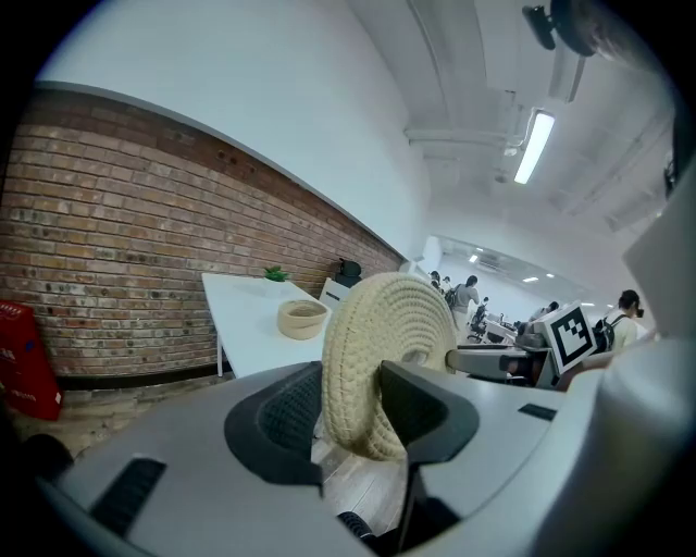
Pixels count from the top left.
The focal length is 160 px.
Which of the two, the spot at (444, 163) or the spot at (477, 267), is further from the camera?
=> the spot at (477, 267)
Which of the two, the spot at (235, 334) or the spot at (311, 372), is further from the camera?
=> the spot at (235, 334)
Which of the two, the spot at (389, 381) or the spot at (263, 178), is further from the camera?
=> the spot at (263, 178)
What's the camera depth reading for the spot at (225, 172), in inches? Roughly is fine.
=> 26 in
